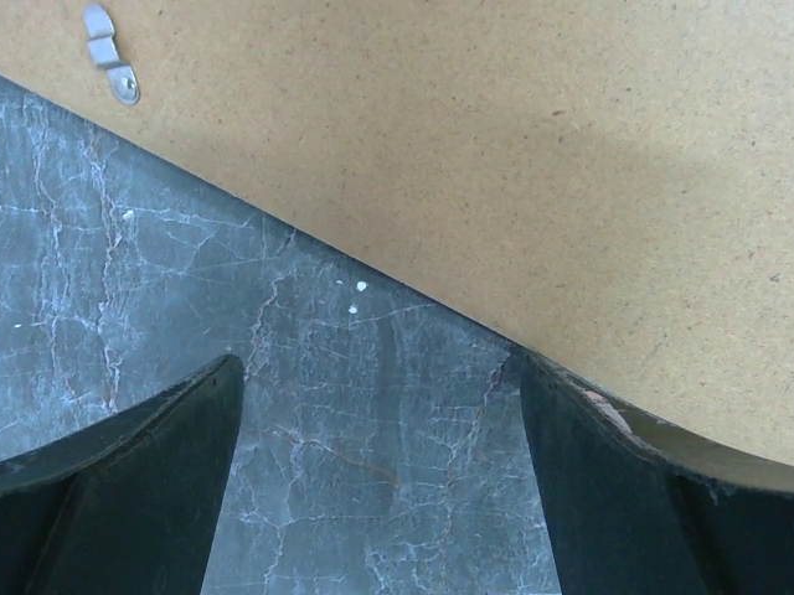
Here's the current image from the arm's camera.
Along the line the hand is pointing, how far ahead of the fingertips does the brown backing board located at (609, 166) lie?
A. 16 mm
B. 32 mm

B

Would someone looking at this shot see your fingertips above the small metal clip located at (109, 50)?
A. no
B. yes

A

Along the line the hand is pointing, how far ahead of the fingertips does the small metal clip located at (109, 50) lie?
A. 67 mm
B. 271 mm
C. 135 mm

A

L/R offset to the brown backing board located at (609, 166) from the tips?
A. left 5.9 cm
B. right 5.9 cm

B

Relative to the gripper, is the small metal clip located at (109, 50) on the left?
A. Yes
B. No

A

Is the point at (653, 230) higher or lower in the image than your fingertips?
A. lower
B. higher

B

